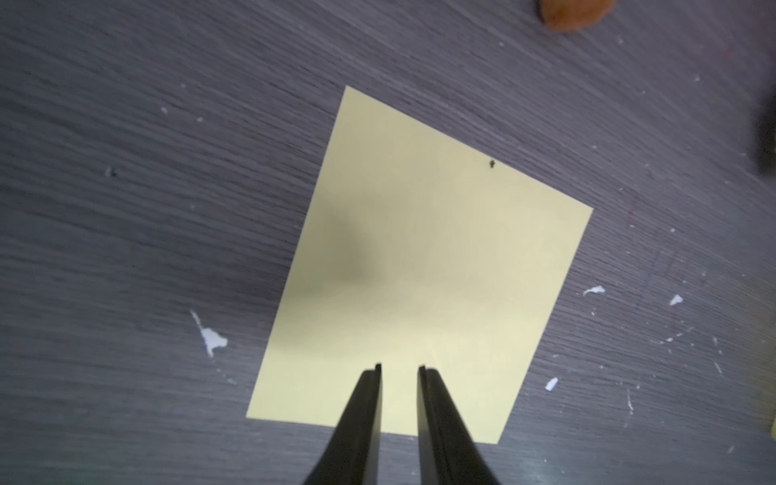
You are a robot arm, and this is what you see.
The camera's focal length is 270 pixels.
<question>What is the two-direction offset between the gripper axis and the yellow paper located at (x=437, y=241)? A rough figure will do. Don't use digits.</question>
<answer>right by twenty-three millimetres; up by twenty-seven millimetres</answer>
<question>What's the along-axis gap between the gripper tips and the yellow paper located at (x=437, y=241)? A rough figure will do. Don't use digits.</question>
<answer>fifty-four millimetres</answer>
